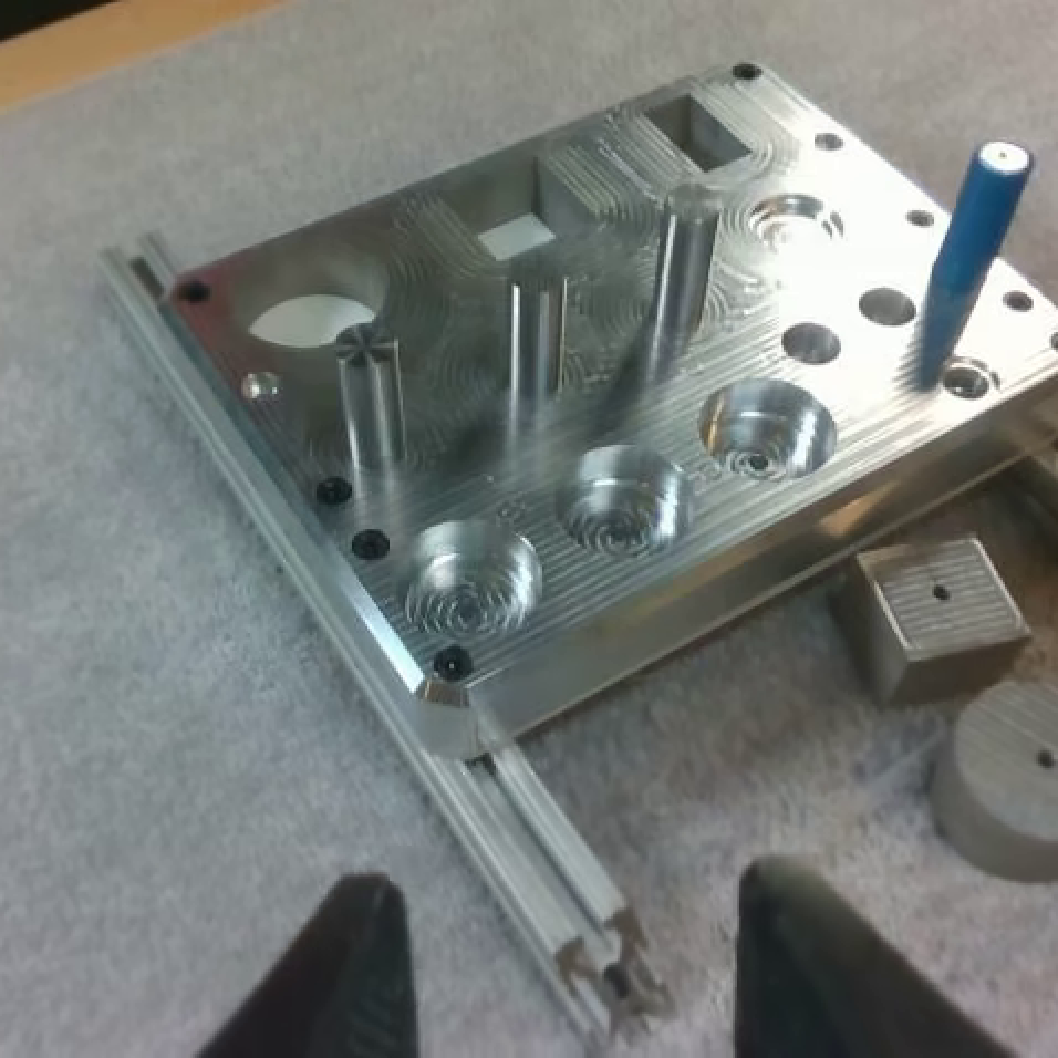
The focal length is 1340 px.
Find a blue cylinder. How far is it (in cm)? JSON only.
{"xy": [999, 167], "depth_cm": 38.9}
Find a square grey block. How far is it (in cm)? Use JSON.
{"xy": [935, 627], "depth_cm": 37.9}
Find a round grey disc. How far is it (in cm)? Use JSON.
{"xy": [1034, 775], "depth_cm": 35.5}
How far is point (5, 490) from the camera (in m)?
0.435
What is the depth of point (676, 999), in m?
0.346
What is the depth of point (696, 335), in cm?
40.8
